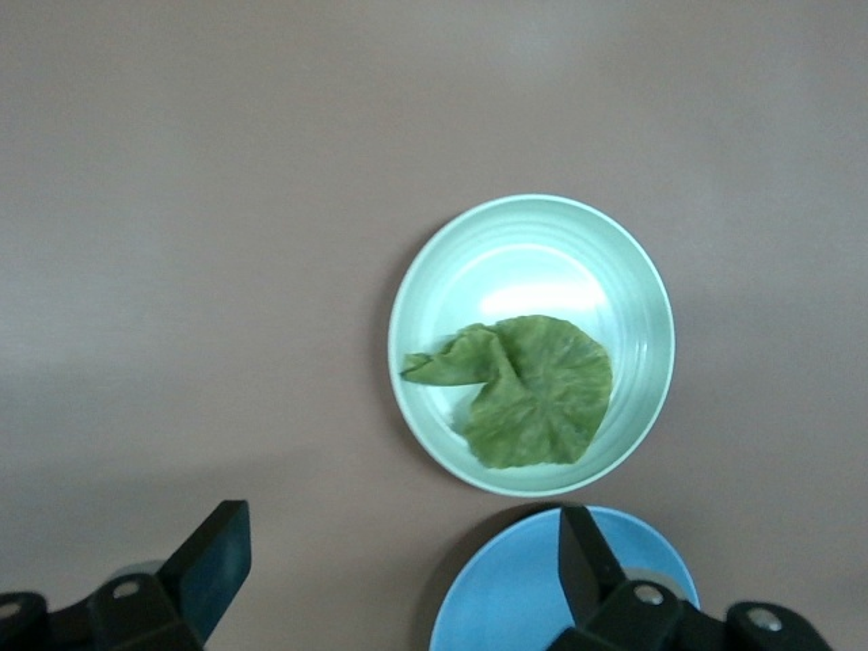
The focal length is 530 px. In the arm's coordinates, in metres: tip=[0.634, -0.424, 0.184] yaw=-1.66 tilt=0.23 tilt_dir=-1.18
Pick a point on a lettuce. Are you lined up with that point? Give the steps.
Lettuce: at (536, 387)
Going straight down, the gripper lands at: (367, 430)
Offset right in the picture: about 0.112 m
Offset up in the picture: about 0.026 m
Picture right, in the arm's axes = (cos(yaw), sin(yaw)) = (cos(-1.66), sin(-1.66)) = (-0.089, -0.996)
Picture up, in the arm's axes = (-sin(yaw), cos(yaw)) = (0.996, -0.089)
Move = offset right * picture right + offset up * picture up = 0.112 * (-0.089, -0.996) + 0.026 * (0.996, -0.089) = (0.016, -0.114) m
Target = tip + move = (0.634, -0.424) + (0.016, -0.114) = (0.650, -0.538) m
Distance to move = sqrt(0.016^2 + (-0.114)^2) = 0.115 m
Lined up (within 0.02 m)? 0.115 >= 0.02, so no
